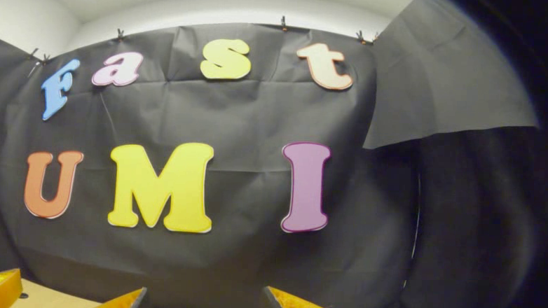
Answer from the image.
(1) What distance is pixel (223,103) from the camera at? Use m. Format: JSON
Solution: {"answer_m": 0.769}
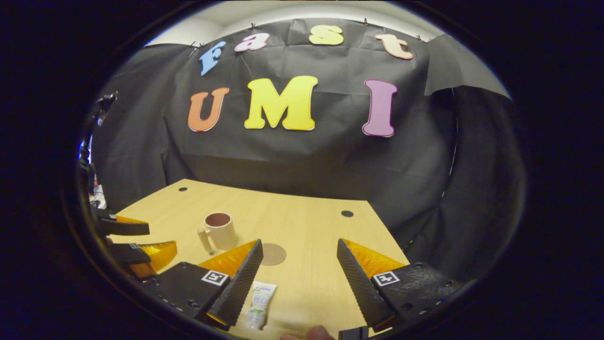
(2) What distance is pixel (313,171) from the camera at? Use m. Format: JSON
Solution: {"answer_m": 0.692}
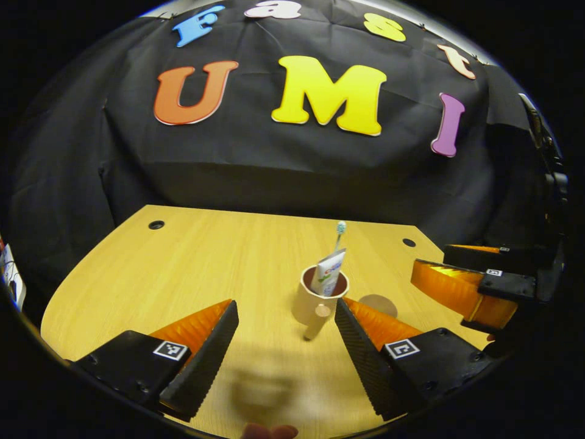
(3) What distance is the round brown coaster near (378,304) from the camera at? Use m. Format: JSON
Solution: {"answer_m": 0.284}
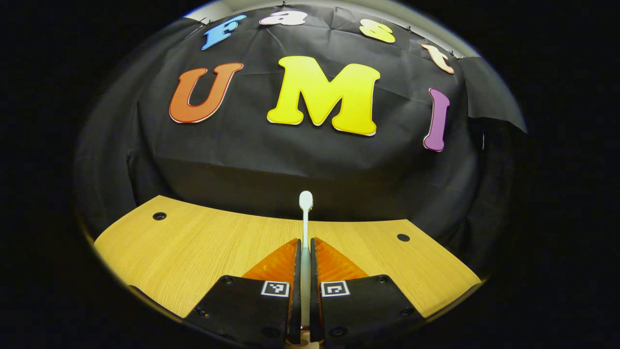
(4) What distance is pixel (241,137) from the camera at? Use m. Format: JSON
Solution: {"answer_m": 0.369}
